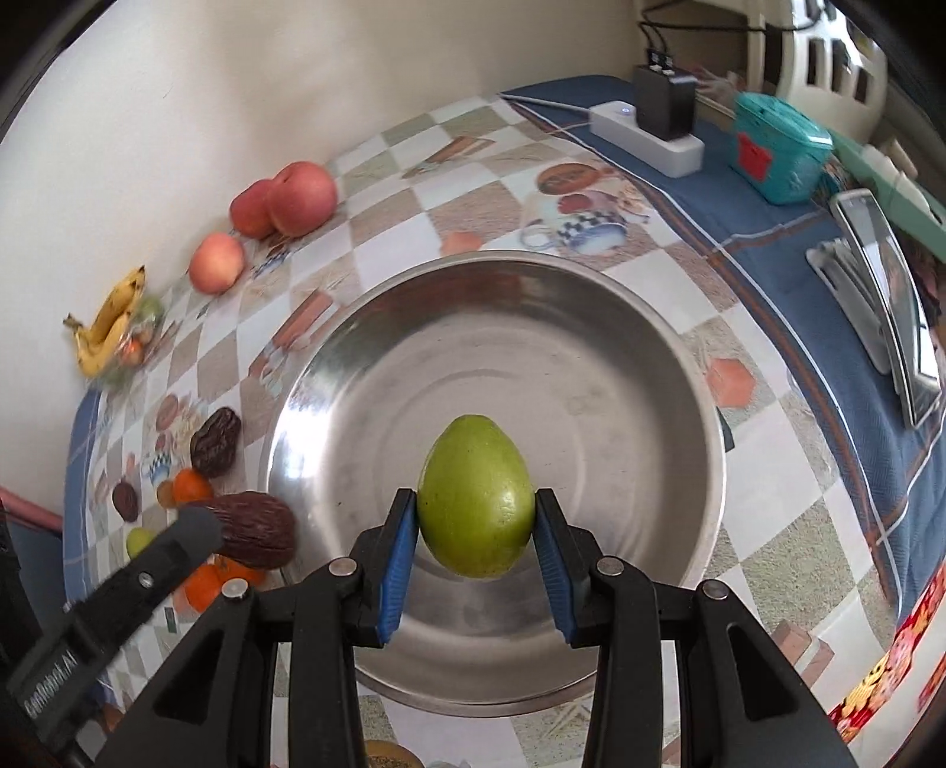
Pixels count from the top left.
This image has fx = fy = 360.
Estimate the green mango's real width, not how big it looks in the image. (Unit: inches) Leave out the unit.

1.5

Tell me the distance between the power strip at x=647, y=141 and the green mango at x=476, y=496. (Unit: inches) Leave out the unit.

12.6

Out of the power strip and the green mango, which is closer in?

green mango

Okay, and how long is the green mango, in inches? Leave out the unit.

2.2

